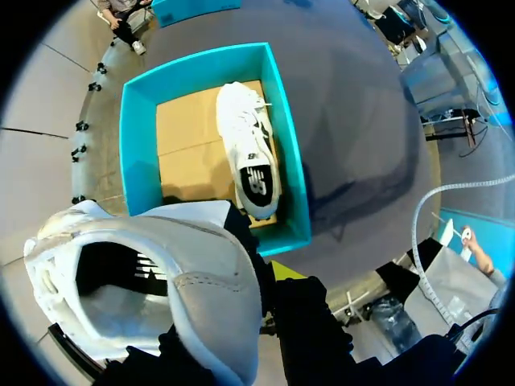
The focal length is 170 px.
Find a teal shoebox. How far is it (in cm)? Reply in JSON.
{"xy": [215, 67], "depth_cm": 27.1}
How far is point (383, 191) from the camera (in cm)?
40.1
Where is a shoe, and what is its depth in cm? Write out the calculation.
Position in the image: (244, 125)
Edges: (227, 155), (270, 145)
Apparent size = √((270 - 227)² + (155 - 145)²) = 44 px
Actual size ≈ 7.4 cm
Depth = focal length · actual size / apparent size = 170 · 7.4 / 44 = 28.6 cm
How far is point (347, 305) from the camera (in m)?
1.297
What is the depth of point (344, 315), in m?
1.325
